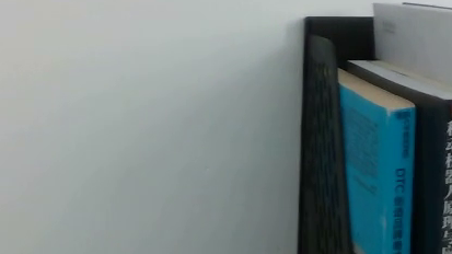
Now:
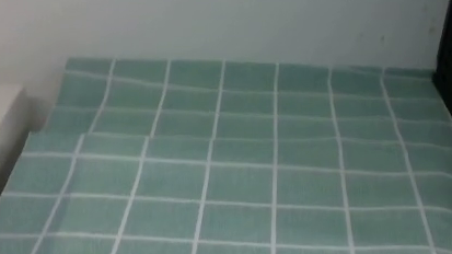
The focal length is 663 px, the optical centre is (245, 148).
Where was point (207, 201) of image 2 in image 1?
out of view
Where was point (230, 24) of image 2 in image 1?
out of view
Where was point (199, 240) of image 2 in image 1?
out of view
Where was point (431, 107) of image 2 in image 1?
out of view
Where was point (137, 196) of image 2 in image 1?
out of view
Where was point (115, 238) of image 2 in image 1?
out of view
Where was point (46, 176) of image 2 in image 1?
out of view
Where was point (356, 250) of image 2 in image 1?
out of view
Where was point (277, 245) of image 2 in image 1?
out of view
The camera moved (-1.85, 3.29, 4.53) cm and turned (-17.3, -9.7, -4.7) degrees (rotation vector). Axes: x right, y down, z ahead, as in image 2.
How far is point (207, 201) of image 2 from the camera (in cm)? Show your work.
Match in image 1: out of view, so can't triangulate
Depth: about 46.7 cm
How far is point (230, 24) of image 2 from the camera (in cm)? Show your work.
Match in image 1: out of view, so can't triangulate
Depth: about 62.4 cm
